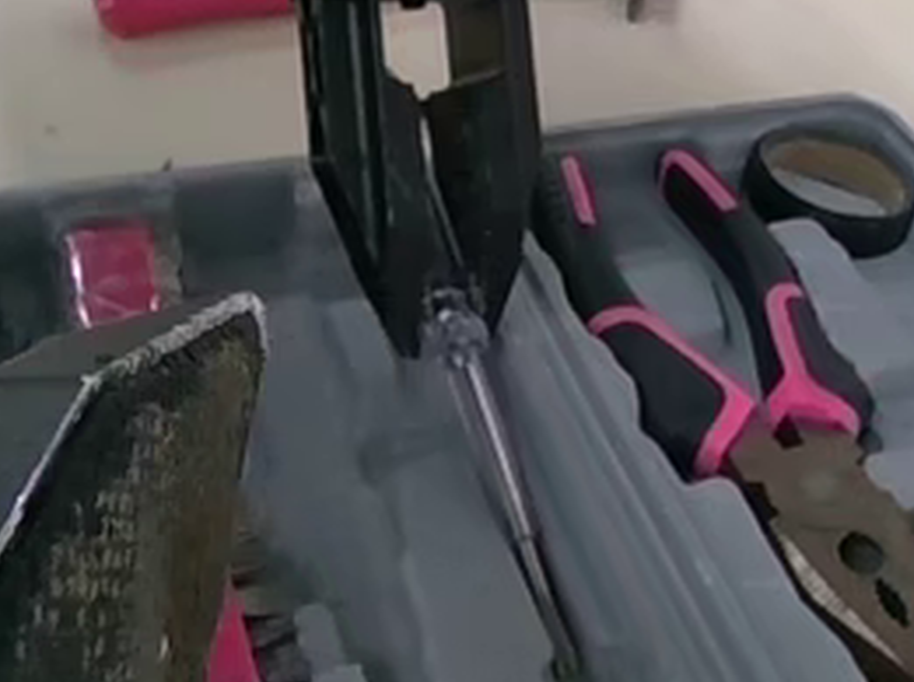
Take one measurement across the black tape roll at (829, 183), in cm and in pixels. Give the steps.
True size ~ 4.3 cm
Endpoints: (751, 150), (912, 218)
Apparent size = sqrt((912 - 751)**2 + (218 - 150)**2) = 175 px
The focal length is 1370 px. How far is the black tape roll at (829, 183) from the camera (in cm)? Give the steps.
Distance = focal length * true size / apparent size = 1370 * 4.3 / 175 = 33.7 cm
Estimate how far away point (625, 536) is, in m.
0.246
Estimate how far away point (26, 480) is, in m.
0.065
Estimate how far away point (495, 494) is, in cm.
25.3
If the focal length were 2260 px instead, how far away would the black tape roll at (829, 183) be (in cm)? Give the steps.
Distance = focal length * true size / apparent size = 2260 * 4.3 / 175 = 55.5 cm
